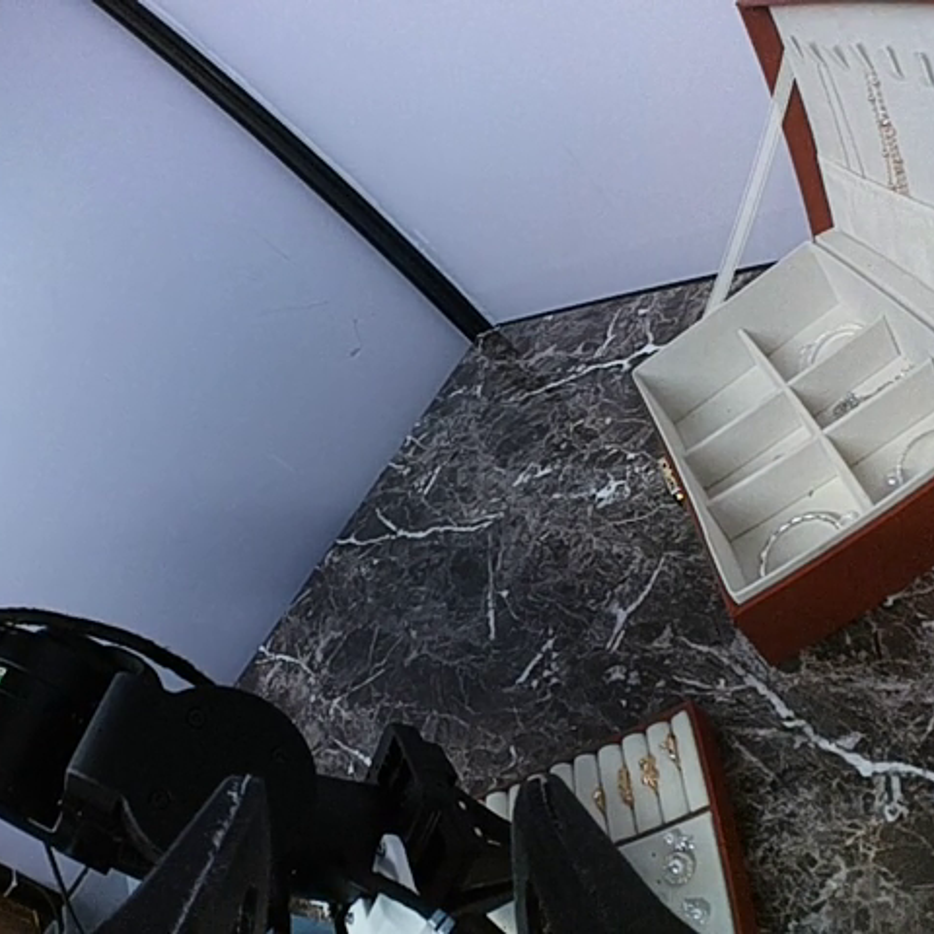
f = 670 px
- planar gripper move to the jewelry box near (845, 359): 0.277 metres to the right, 0.002 metres up
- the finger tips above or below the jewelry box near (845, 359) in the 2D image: below
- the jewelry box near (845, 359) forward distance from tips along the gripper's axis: 0.273 metres
